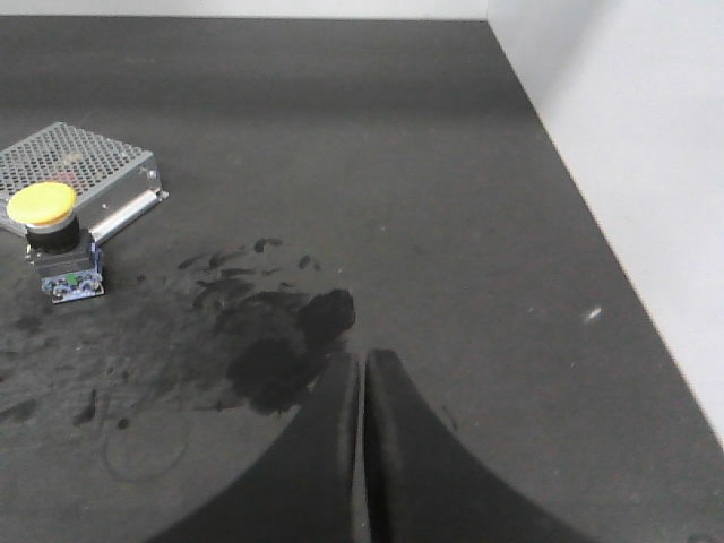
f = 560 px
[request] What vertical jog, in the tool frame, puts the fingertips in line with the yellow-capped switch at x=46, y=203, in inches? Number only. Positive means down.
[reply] 0.9
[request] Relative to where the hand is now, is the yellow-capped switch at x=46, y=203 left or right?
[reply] left
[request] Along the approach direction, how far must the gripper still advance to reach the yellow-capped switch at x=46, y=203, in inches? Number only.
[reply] 9.2
